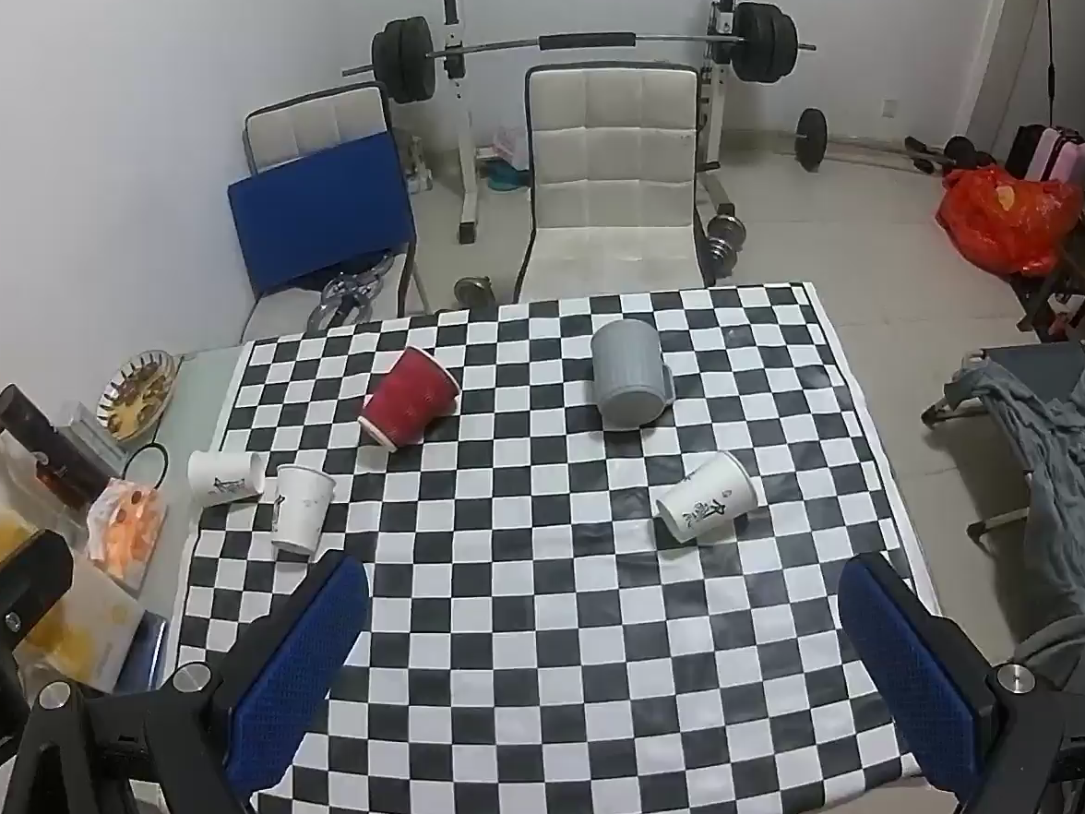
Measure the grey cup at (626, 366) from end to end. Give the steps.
Real size ≈ 13.0 cm
Endpoints: (612, 322), (644, 424)
Size in pixels = sqrt((644 - 612)^2 + (424 - 322)^2) = 107 px
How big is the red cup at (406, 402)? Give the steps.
Real size ≈ 11.9 cm
Endpoints: (374, 438), (441, 365)
Size in pixels = sqrt((441 - 374)^2 + (438 - 365)^2) = 99 px
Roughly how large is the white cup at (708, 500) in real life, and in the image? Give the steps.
Real size ≈ 10.0 cm
Endpoints: (669, 528), (747, 473)
Size in pixels = sqrt((747 - 669)^2 + (528 - 473)^2) = 95 px
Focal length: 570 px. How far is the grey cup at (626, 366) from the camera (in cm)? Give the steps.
Depth = focal length * real size / size in pixels = 570 * 13.0 / 107 = 69.3 cm
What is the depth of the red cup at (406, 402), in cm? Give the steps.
Depth = focal length * real size / size in pixels = 570 * 11.9 / 99 = 68.5 cm
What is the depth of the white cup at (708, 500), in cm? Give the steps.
Depth = focal length * real size / size in pixels = 570 * 10.0 / 95 = 60.0 cm
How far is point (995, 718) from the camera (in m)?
0.064
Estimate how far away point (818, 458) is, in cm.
67.1
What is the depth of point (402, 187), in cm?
133.7
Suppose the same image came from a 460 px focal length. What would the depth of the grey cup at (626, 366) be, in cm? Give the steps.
Depth = focal length * real size / size in pixels = 460 * 13.0 / 107 = 55.9 cm
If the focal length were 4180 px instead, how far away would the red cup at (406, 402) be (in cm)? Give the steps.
Depth = focal length * real size / size in pixels = 4180 * 11.9 / 99 = 502.4 cm
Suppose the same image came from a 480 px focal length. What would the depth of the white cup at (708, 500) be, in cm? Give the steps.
Depth = focal length * real size / size in pixels = 480 * 10.0 / 95 = 50.5 cm
